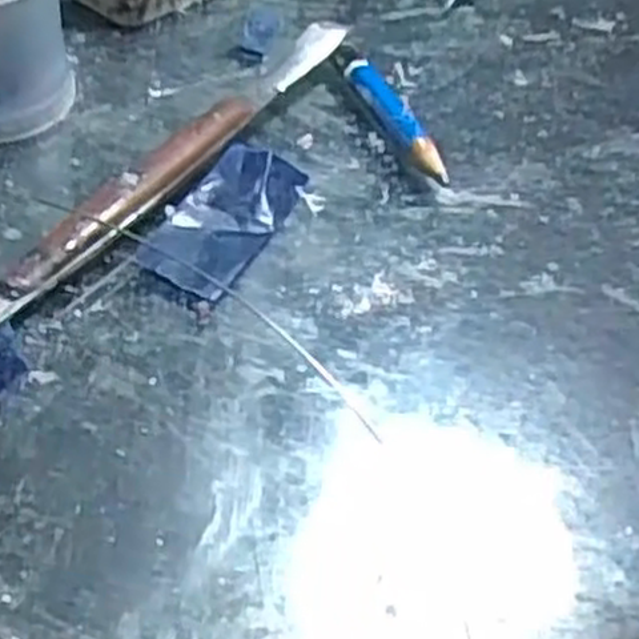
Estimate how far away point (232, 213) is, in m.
0.23
